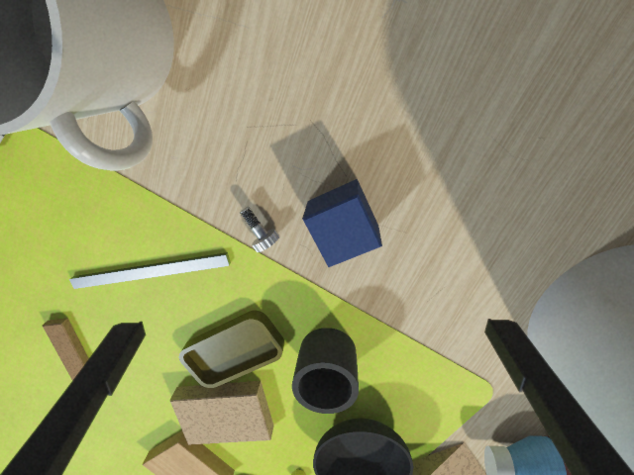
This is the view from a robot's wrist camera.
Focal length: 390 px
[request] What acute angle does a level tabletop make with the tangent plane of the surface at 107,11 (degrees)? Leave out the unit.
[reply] 89
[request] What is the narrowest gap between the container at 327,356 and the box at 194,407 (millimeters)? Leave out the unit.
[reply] 43
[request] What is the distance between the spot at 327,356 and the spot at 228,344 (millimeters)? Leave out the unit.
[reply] 88
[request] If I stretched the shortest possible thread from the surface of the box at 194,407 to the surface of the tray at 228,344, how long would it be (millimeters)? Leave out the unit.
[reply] 6
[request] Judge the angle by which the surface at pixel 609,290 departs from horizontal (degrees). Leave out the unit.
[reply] 89
